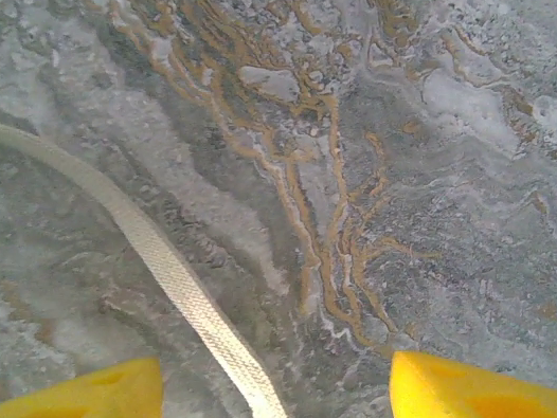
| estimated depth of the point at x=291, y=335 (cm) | 12 |
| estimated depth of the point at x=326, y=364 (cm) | 13 |
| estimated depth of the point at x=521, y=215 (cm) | 14 |
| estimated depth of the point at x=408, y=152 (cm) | 12 |
